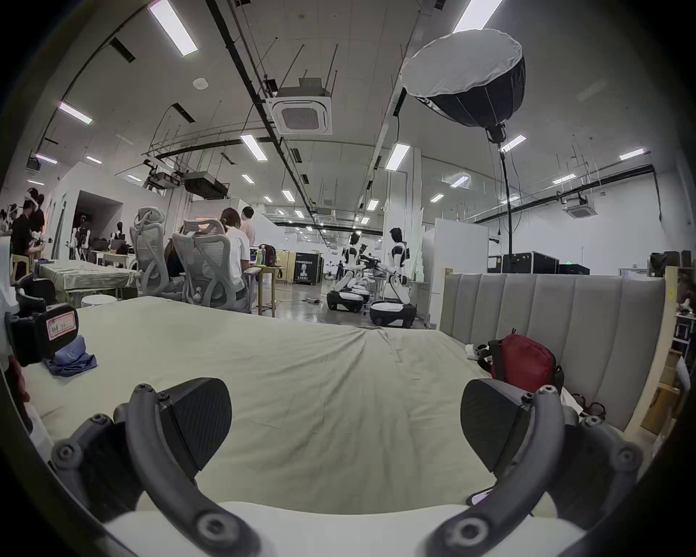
[INFO] distance camera to point (x=198, y=287): 120 cm
[INFO] farther target (point (x=334, y=159), point (x=316, y=179)): point (x=316, y=179)
[INFO] estimated depth of point (x=434, y=233): 315 cm
[INFO] point (x=206, y=163) depth value: 565 cm
[INFO] lens-to-point (x=329, y=114) distance: 261 cm
